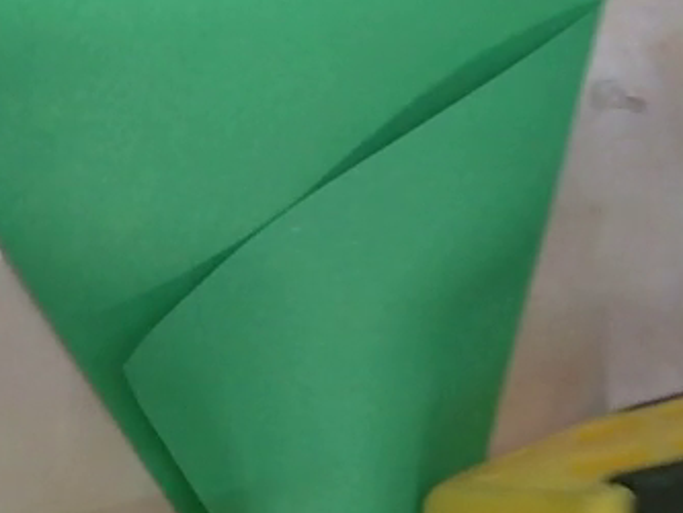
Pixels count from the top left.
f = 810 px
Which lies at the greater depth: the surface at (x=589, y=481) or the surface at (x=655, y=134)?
The surface at (x=655, y=134), it's more distant.
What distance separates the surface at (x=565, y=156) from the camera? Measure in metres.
Around 0.137 m.
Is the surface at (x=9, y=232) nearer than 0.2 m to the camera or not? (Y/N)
Y
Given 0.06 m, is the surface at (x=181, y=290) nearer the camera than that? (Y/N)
N
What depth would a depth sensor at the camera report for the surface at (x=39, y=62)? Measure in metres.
The surface at (x=39, y=62) sits about 0.090 m away.
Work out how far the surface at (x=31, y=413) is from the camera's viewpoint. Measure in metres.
About 0.091 m.
